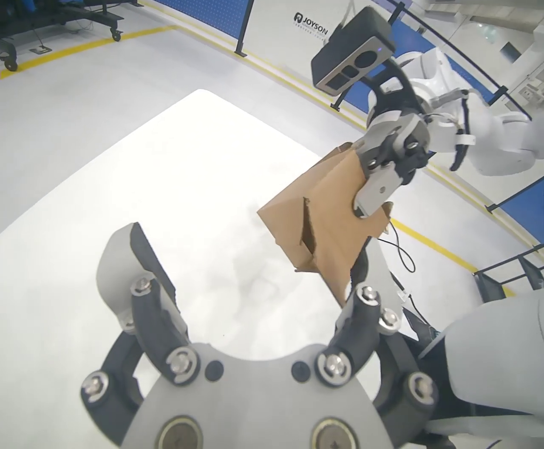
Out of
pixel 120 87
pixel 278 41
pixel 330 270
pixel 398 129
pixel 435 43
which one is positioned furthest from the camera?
pixel 278 41

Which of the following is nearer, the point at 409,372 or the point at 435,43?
the point at 409,372

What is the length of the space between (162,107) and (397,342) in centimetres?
181.1

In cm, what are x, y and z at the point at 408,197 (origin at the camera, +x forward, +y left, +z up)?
(209.9, -157.1, 32.5)

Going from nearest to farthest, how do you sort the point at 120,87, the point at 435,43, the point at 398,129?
the point at 398,129 → the point at 120,87 → the point at 435,43

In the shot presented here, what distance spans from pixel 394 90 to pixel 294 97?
2.670 metres

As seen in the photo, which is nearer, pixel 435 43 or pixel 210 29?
pixel 435 43

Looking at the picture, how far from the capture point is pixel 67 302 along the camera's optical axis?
22.1 cm

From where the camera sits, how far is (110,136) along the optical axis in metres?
1.133

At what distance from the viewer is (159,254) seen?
0.296 meters

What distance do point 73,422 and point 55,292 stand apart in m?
0.137

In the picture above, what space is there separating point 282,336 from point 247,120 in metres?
0.554

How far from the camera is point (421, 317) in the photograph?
1.269 m

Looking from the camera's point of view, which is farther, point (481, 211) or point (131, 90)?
point (481, 211)

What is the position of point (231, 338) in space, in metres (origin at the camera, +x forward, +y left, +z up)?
(0.273, 0.038, -0.149)

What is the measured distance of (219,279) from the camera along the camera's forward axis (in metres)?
0.310

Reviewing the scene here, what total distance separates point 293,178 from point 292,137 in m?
1.558

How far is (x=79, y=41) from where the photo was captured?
1519 mm

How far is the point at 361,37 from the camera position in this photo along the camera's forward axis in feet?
0.480

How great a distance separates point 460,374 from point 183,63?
2706mm

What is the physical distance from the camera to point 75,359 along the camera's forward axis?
0.197 m

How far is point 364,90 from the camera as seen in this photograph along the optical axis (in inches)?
98.14

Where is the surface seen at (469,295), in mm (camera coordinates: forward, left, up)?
(1601, -1781, -570)
